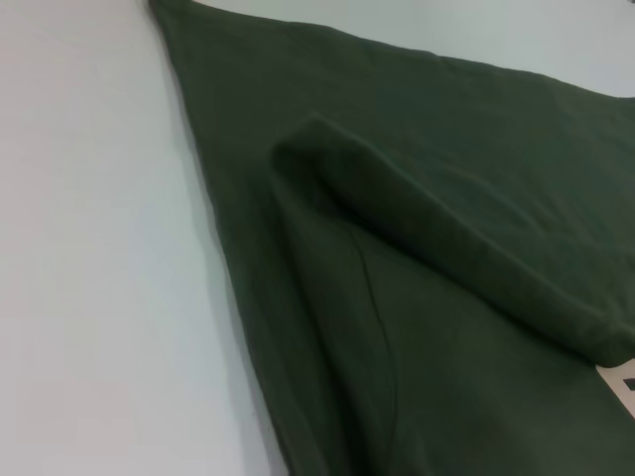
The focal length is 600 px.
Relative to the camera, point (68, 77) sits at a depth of 32 cm.
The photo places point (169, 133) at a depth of 32 cm.
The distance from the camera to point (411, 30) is 55 cm.
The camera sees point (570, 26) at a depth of 75 cm.
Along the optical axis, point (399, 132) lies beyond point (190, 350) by 18 cm.
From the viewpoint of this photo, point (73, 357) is 21 cm away.
